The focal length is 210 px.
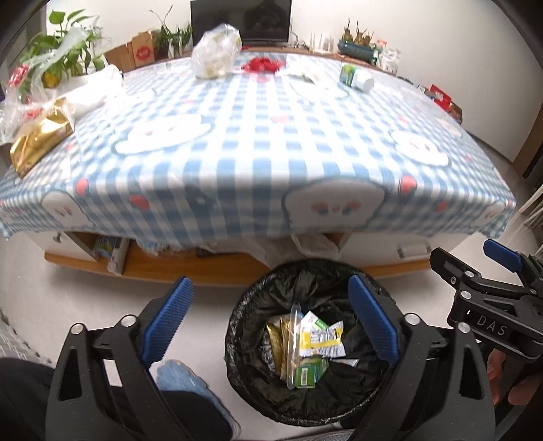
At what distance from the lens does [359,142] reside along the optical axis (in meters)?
0.20

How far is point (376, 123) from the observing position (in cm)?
24.1

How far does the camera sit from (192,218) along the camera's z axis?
0.20m

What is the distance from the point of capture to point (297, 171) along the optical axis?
0.17m

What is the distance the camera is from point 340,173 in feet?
0.56

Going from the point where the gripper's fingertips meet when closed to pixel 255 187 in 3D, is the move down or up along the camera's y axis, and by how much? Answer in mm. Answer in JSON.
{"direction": "up", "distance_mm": 64}

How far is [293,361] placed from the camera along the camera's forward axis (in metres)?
0.39

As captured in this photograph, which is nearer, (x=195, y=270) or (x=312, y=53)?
(x=195, y=270)

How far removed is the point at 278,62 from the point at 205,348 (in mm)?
700

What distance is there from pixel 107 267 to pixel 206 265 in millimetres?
271

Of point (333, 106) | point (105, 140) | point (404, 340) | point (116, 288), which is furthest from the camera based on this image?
point (116, 288)

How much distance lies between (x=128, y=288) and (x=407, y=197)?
721 mm

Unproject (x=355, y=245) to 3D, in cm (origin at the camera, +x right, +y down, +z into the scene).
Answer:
(15.0, 3.9, 34.3)

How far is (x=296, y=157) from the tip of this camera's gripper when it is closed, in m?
0.11

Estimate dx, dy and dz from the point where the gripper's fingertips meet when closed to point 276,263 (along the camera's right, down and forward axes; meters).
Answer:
(0.013, 0.039, 0.247)

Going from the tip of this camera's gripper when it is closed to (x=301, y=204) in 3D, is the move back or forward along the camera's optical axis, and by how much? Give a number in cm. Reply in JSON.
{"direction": "forward", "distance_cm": 6.1}

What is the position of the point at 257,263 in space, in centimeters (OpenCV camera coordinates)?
(-2.5, 8.4, 43.0)

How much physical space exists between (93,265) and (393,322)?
615 millimetres

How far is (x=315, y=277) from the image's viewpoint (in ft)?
1.18

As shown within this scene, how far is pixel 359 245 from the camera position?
344 mm

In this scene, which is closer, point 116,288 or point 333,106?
point 333,106

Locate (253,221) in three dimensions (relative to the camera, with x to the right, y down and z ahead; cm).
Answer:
(-1.7, -0.1, 21.5)

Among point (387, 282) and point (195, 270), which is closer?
point (195, 270)

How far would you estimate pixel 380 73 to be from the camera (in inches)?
20.43

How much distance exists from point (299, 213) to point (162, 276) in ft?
1.18

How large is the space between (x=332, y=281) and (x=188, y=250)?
1.011 ft

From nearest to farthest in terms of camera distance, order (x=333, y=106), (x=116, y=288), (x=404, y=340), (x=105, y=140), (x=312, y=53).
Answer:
(x=404, y=340) → (x=105, y=140) → (x=333, y=106) → (x=116, y=288) → (x=312, y=53)
